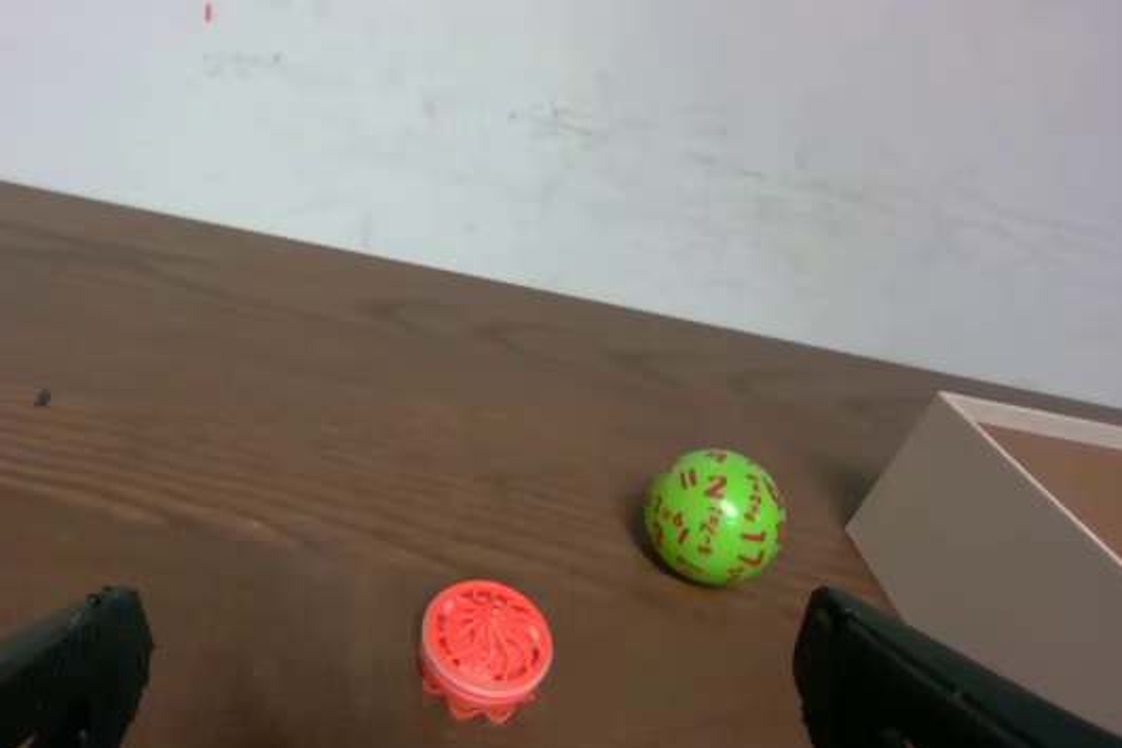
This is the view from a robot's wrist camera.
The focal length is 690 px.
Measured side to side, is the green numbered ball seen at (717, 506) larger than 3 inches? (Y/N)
N
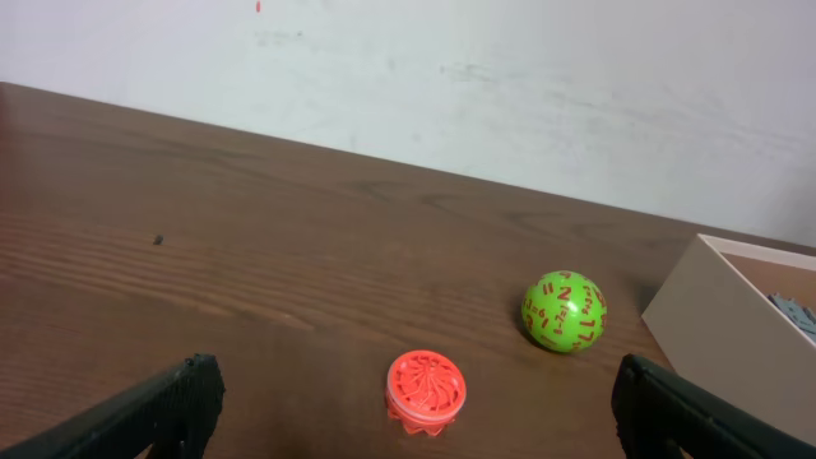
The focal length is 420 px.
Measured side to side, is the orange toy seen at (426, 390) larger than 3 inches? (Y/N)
N
